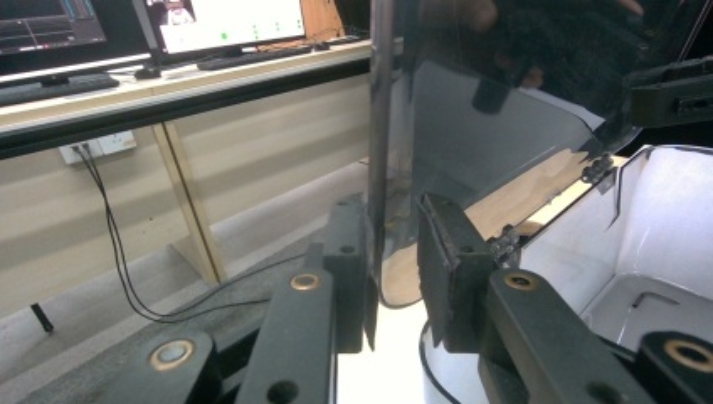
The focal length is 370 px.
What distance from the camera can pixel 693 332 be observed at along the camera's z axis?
0.709 ft

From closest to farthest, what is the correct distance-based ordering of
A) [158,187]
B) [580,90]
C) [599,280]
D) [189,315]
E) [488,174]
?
1. [488,174]
2. [580,90]
3. [599,280]
4. [158,187]
5. [189,315]

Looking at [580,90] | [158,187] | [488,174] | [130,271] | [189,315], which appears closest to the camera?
[488,174]

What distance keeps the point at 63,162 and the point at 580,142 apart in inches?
45.86

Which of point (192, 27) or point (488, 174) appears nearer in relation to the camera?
point (488, 174)

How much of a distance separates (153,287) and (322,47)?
1160 mm

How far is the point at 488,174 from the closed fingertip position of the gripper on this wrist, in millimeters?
48

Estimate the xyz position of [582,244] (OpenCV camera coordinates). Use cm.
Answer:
(12.6, 2.4, 20.3)

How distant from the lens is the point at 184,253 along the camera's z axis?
146.7 cm

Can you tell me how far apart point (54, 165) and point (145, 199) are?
0.783 feet

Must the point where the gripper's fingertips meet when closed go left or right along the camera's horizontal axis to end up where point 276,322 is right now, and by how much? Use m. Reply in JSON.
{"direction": "left", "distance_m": 0.023}

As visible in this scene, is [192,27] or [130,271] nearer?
[192,27]

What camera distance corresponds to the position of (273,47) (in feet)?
5.011

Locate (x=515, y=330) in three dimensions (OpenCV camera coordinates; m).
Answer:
(0.026, 0.021, 0.059)

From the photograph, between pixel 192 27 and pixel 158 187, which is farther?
pixel 192 27

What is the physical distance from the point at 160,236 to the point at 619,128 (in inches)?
49.87

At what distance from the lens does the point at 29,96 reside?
1.048 m

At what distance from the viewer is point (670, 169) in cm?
22.3

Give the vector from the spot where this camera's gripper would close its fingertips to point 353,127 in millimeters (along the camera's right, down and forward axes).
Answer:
(-24, -336, 1480)

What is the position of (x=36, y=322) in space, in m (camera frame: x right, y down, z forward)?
(-1.125, 0.419, 1.270)

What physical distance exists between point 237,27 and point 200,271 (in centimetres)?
95.8

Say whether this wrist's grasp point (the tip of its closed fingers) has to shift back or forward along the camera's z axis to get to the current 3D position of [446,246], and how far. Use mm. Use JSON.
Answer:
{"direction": "back", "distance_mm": 33}

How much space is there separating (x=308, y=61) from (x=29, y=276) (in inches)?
42.33

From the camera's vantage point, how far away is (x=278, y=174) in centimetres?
142.2

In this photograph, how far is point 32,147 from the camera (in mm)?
641

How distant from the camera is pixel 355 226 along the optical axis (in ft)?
0.294

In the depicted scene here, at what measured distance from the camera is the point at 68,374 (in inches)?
42.55
